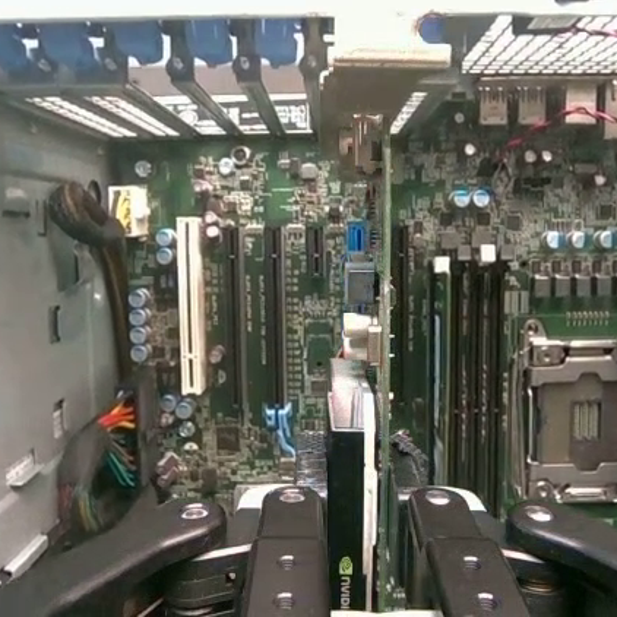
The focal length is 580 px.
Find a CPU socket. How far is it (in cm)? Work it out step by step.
Position in the image: (594, 415)
Edges: (592, 339), (592, 502)
Apparent size = 502 - 339 = 163 px
Actual size: about 8.4 cm
Depth = focal length * actual size / apparent size = 580 * 8.4 / 163 = 29.9 cm
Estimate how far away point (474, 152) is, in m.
0.272
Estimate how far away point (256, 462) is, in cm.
29.3
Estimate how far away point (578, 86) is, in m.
0.252
